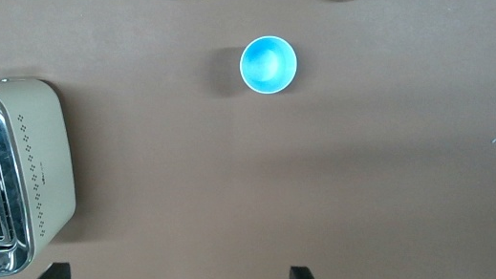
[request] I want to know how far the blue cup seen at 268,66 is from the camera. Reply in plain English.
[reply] I'd say 577 mm.
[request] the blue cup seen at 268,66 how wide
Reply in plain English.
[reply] Around 86 mm, I'd say.
